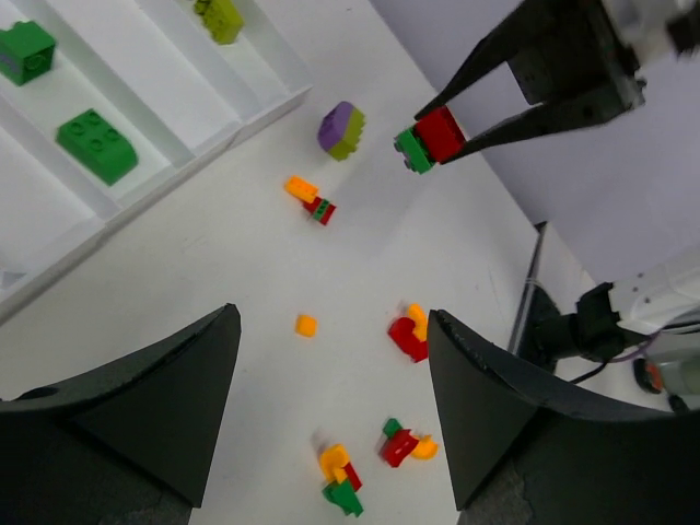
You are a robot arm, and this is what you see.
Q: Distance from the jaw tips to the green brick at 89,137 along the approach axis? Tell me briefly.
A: I'd say 0.185 m.
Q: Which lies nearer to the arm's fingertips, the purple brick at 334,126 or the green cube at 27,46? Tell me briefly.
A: That would be the green cube.
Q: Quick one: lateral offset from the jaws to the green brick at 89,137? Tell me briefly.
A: Estimate: 0.186 m to the left.
